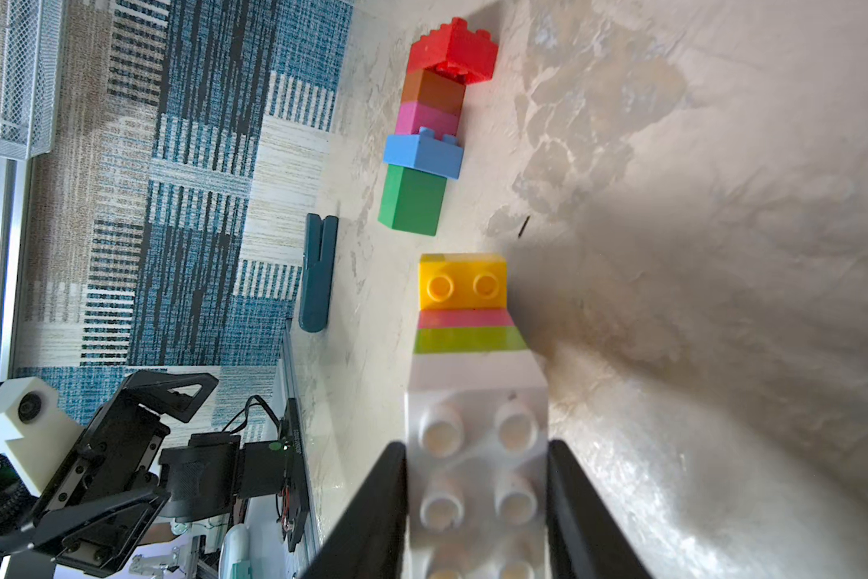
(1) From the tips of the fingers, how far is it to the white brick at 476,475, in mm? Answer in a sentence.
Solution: From the fingertips, the distance to the white brick at 476,475 comes to 9mm.
